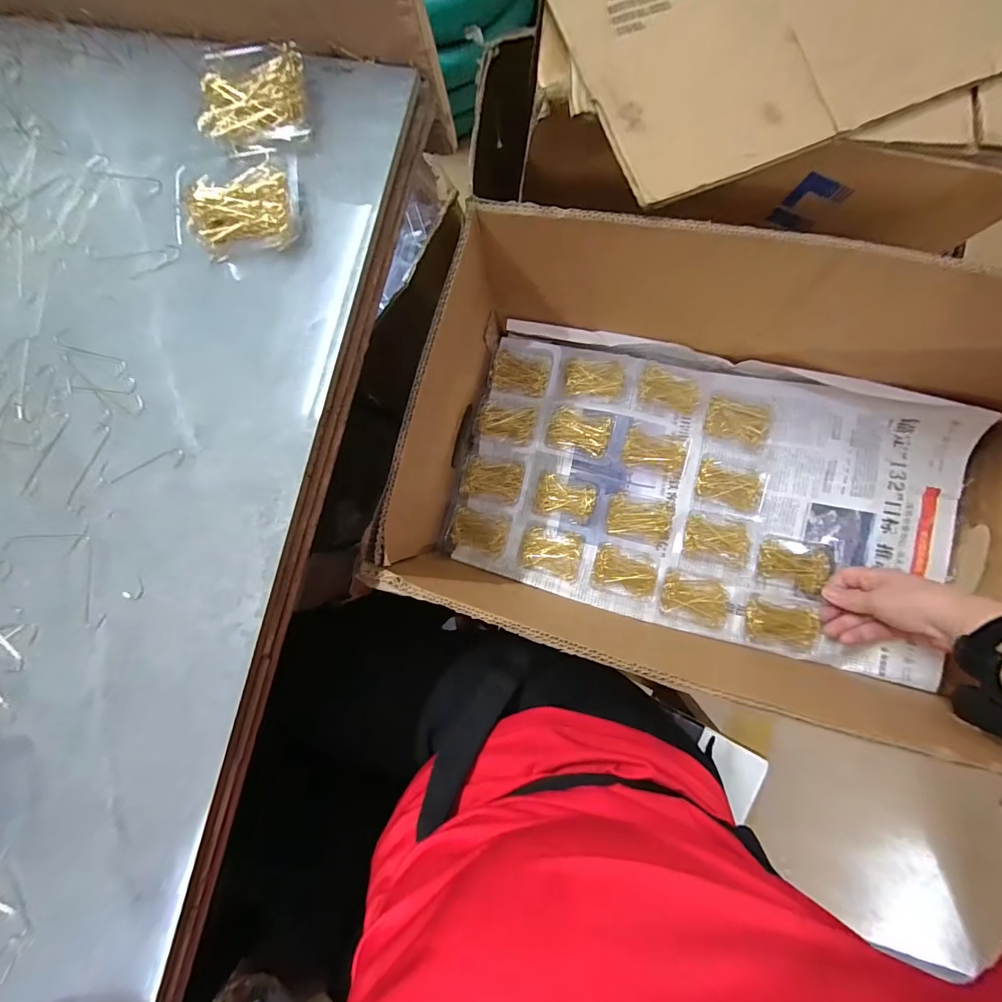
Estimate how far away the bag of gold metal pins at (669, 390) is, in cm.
51.7
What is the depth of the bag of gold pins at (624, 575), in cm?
50.7
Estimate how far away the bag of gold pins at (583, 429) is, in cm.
51.6
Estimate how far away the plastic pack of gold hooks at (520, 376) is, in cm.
54.0
